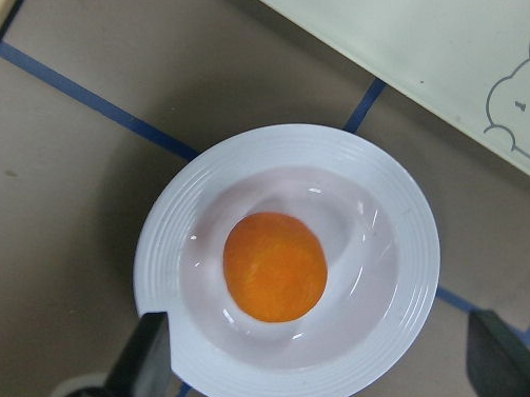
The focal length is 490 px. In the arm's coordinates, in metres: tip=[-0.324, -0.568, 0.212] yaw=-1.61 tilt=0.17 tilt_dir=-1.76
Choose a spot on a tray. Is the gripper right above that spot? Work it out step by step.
Tray: pixel (470, 0)
Going straight down, the gripper lands at: (250, 193)
Error right in the picture ≈ 0.171 m
Error up in the picture ≈ 0.137 m
Picture right, in the arm's axes = (cos(yaw), sin(yaw)) = (cos(-1.61), sin(-1.61)) = (-0.039, -0.999)
Picture up, in the arm's axes = (-sin(yaw), cos(yaw)) = (0.999, -0.039)
Move = error right × picture right + error up × picture up = 0.171 × (-0.039, -0.999) + 0.137 × (0.999, -0.039) = (0.130, -0.176) m
New position = tip + move = (-0.324, -0.568) + (0.130, -0.176) = (-0.194, -0.744) m
Length of the move = √(0.130² + (-0.176)²) = 0.219 m
Lined up (within 0.02 m)? 0.219 ≥ 0.02, so no
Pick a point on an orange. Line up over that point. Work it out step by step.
Orange: pixel (274, 257)
Going straight down, the gripper lands at: (250, 193)
Error right in the picture ≈ 0.009 m
Error up in the picture ≈ -0.032 m
Picture right, in the arm's axes = (cos(yaw), sin(yaw)) = (cos(-1.61), sin(-1.61)) = (-0.039, -0.999)
Picture up, in the arm's axes = (-sin(yaw), cos(yaw)) = (0.999, -0.039)
Move = error right × picture right + error up × picture up = 0.009 × (-0.039, -0.999) + (-0.032) × (0.999, -0.039) = (-0.032, -0.008) m
New position = tip + move = (-0.324, -0.568) + (-0.032, -0.008) = (-0.356, -0.576) m
Length of the move = √((-0.032)² + (-0.008)²) = 0.033 m
Lined up before moving (within 0.02 m)? 0.033 ≥ 0.02, so no
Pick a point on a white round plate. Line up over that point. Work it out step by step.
White round plate: pixel (322, 176)
Going straight down, the gripper lands at: (250, 193)
Error right in the picture ≈ 0.053 m
Error up in the picture ≈ 0.010 m
Picture right, in the arm's axes = (cos(yaw), sin(yaw)) = (cos(-1.61), sin(-1.61)) = (-0.039, -0.999)
Picture up, in the arm's axes = (-sin(yaw), cos(yaw)) = (0.999, -0.039)
Move = error right × picture right + error up × picture up = 0.053 × (-0.039, -0.999) + 0.010 × (0.999, -0.039) = (0.008, -0.053) m
New position = tip + move = (-0.324, -0.568) + (0.008, -0.053) = (-0.316, -0.621) m
Length of the move = √(0.008² + (-0.053)²) = 0.054 m
Lined up before moving (within 0.02 m)? 0.054 ≥ 0.02, so no
